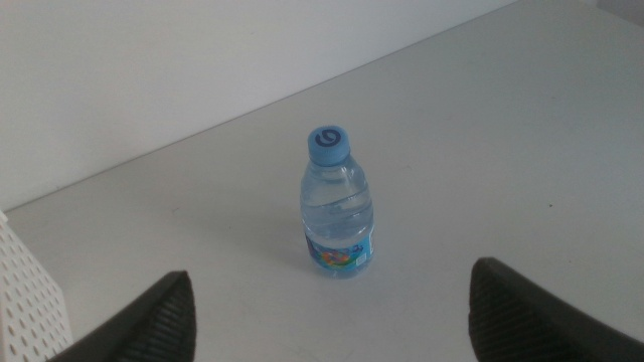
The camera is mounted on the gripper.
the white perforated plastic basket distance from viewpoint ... 15 inches
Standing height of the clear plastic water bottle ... 7 inches
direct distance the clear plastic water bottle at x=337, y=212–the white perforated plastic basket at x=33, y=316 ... 10 inches
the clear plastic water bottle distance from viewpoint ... 15 inches
